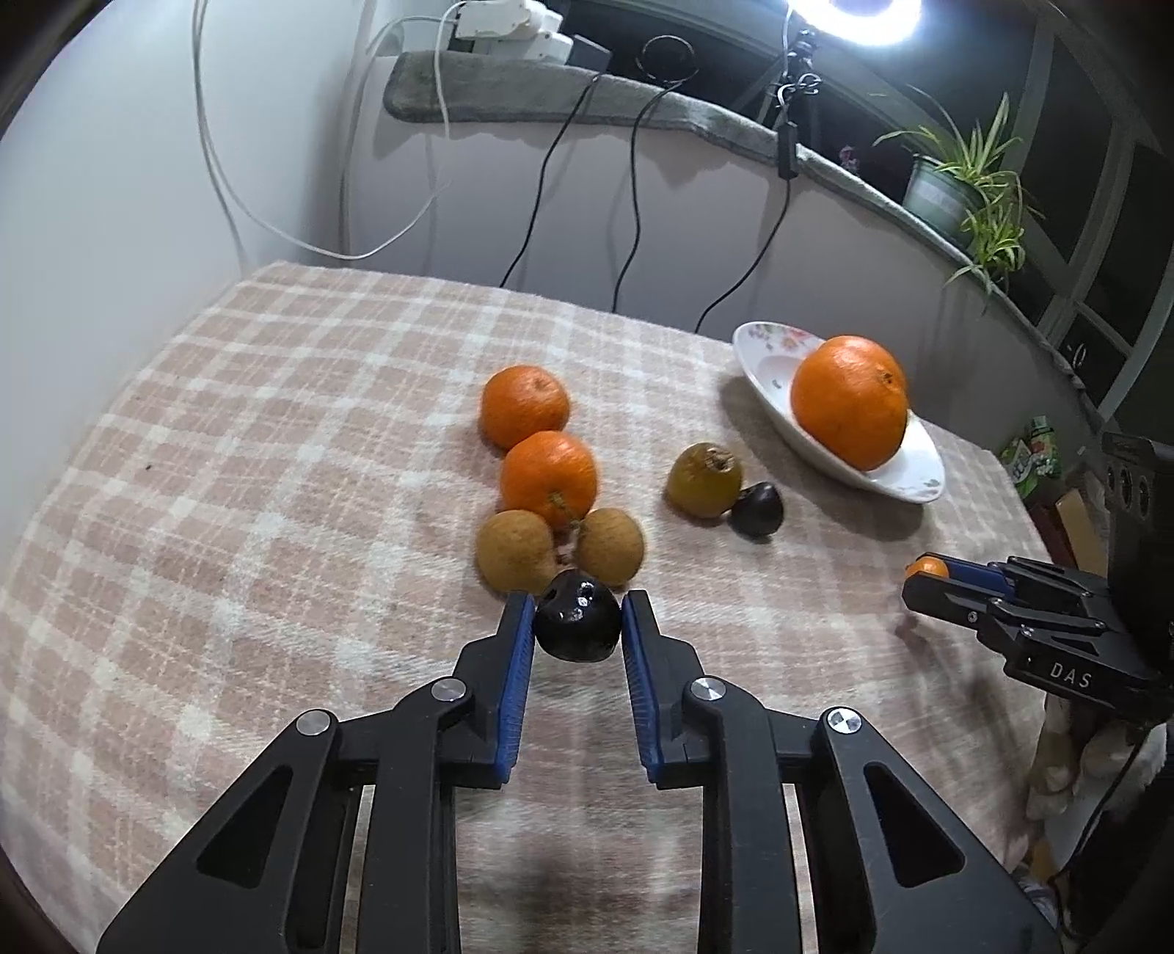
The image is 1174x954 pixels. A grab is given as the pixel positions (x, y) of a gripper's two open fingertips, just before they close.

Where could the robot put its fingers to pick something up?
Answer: [[660, 437], [790, 569]]

